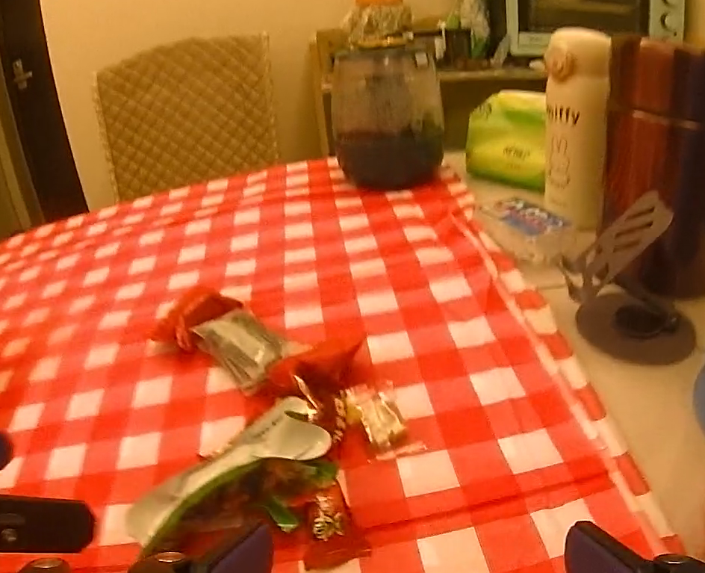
1. Tell me if point [510, 39] is nearer to the camera than 2.1 metres. Format: JSON
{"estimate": true}
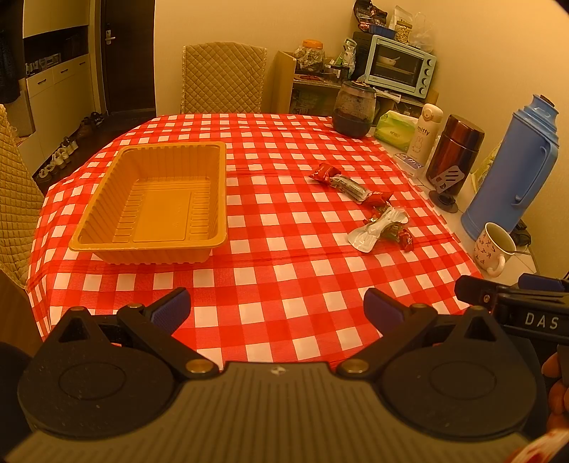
2. Tell me if point [312, 110] is nearer to the camera than 0.8 metres. Format: JSON
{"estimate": false}
